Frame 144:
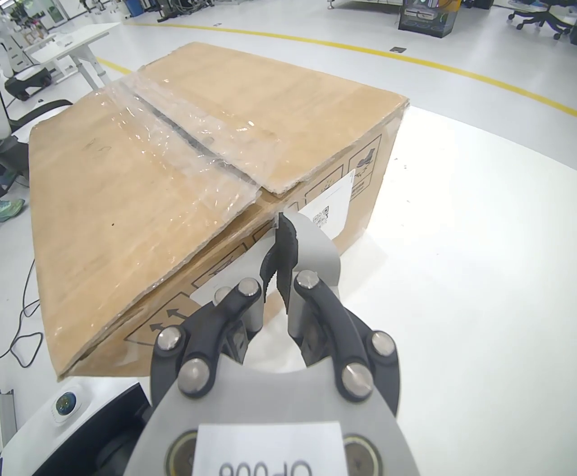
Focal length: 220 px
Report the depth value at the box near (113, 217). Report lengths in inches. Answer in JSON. {"answer_in": 4.8}
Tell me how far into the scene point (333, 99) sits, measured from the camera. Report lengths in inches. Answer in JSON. {"answer_in": 5.9}
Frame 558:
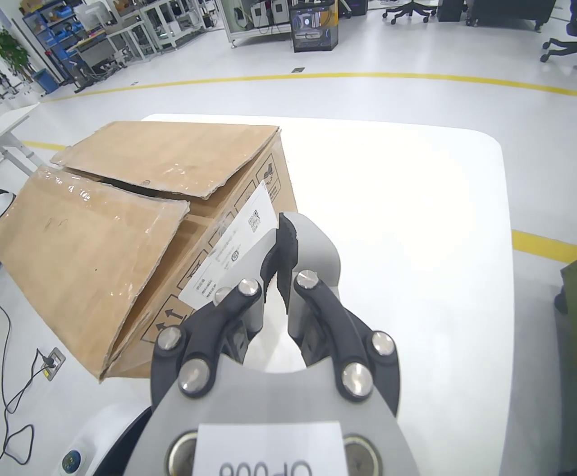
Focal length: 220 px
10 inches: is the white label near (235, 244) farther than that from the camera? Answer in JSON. {"answer": false}
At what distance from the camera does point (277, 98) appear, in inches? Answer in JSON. {"answer_in": 72.6}
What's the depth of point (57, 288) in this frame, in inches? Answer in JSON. {"answer_in": 6.2}
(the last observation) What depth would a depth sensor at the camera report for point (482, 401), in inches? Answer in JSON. {"answer_in": 7.1}
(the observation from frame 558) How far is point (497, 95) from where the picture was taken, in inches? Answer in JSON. {"answer_in": 51.3}
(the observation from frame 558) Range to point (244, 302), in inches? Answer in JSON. {"answer_in": 3.1}
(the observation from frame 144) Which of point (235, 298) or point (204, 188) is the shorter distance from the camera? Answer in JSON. {"answer": "point (235, 298)"}
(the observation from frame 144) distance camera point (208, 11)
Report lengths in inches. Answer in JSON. {"answer_in": 138.9}
